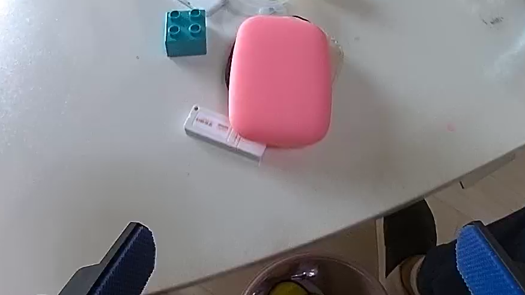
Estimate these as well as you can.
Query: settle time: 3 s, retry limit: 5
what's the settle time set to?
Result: 3 s
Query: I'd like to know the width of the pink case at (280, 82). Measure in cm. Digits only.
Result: 7
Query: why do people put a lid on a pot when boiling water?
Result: A lid traps heat and steam, so the water boils faster.
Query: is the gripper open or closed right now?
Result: The gripper is open, with its fingers spread wide apart.
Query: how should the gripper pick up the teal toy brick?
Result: grip it by two opposite sides
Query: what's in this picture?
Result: A white tabletop holds a rounded pink case, a small white stick-like item and a teal toy brick, with a bin below the table edge and blue-padded gripper fingers in the foreground.
